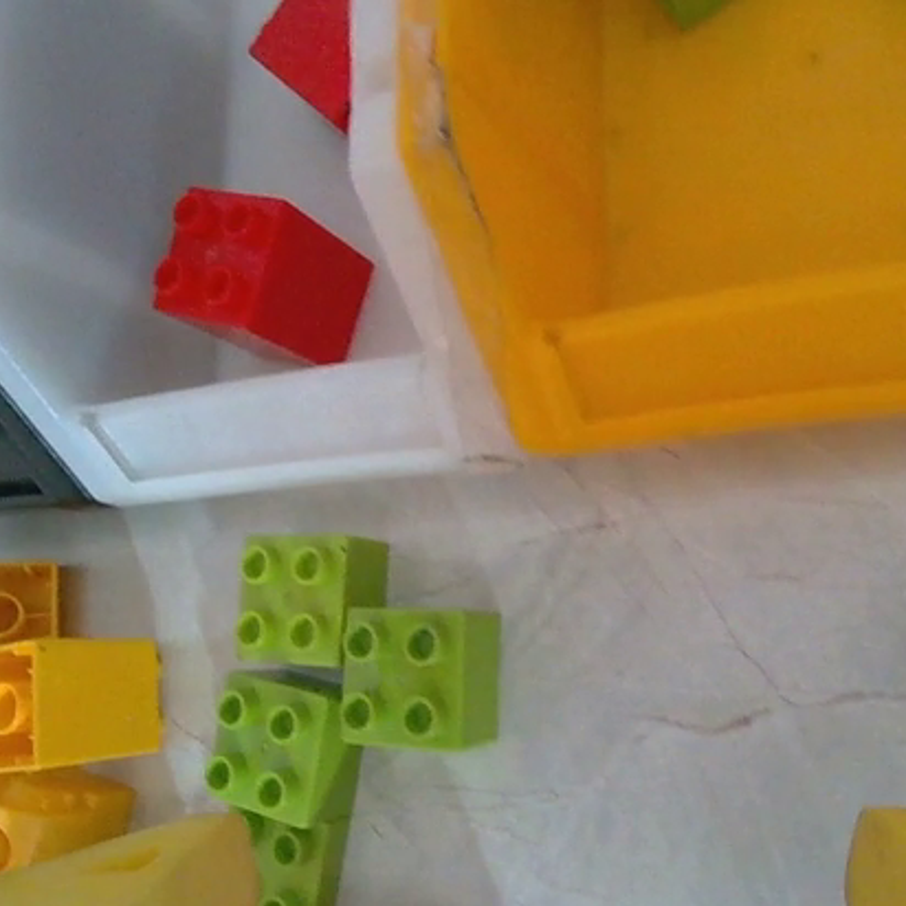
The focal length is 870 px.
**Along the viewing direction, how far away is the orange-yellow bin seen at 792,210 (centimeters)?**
18.9

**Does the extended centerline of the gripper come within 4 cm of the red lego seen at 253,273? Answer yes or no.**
no

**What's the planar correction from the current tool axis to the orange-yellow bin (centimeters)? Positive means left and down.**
[-5.4, -5.2]

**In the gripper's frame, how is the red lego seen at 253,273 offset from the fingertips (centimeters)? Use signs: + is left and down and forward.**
[6.8, -3.7, 14.0]

